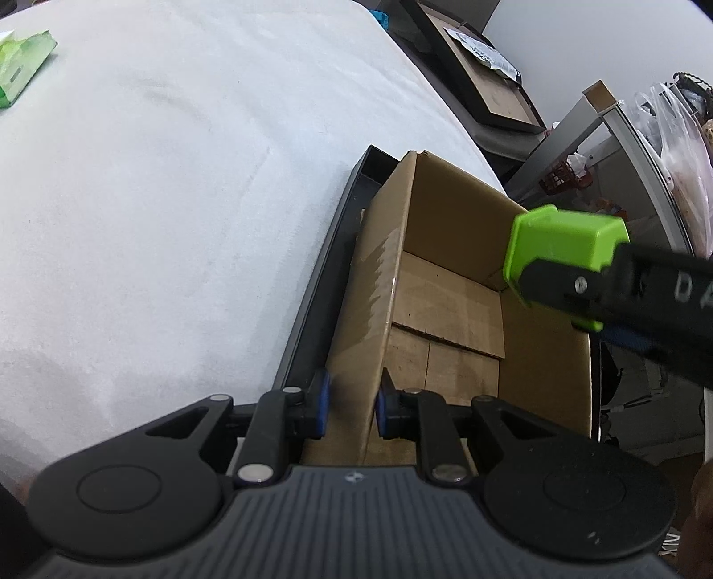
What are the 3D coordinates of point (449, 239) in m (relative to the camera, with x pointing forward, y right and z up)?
(0.233, 0.071, 0.042)

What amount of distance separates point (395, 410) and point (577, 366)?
0.15 metres

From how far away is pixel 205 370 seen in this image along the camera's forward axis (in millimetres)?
171

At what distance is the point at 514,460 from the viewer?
59mm

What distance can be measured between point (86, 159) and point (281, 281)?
0.580 ft

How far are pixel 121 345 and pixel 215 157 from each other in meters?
0.15

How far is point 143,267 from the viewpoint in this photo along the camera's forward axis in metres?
0.17

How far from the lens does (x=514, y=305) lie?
0.25 m

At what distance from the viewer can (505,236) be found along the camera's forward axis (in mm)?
218

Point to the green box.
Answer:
(566,243)

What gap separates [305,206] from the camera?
0.24 meters

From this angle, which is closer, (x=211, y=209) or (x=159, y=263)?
(x=159, y=263)

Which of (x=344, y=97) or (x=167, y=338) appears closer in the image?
(x=167, y=338)

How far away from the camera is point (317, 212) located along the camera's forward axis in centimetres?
24.4

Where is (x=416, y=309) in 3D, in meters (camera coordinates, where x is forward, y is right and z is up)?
(0.228, 0.045, -0.009)

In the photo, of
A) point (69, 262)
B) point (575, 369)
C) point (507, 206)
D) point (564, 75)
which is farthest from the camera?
point (564, 75)

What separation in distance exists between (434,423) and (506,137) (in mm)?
686

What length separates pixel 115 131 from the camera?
0.592 feet
